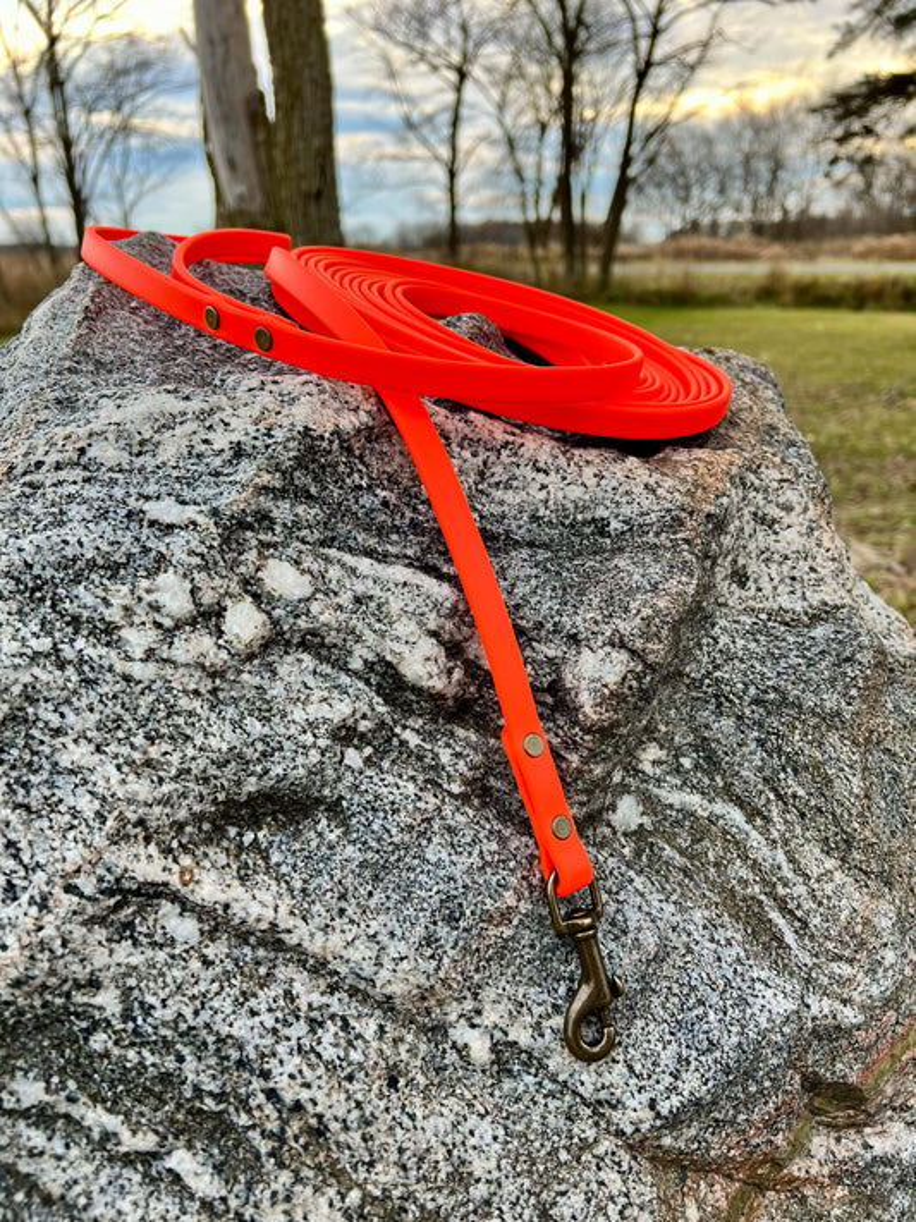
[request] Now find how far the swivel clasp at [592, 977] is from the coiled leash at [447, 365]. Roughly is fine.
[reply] 24 cm
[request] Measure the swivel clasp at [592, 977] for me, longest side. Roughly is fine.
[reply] 7 cm
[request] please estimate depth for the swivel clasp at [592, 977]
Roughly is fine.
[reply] 41 cm
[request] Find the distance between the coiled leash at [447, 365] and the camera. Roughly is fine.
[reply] 42 cm
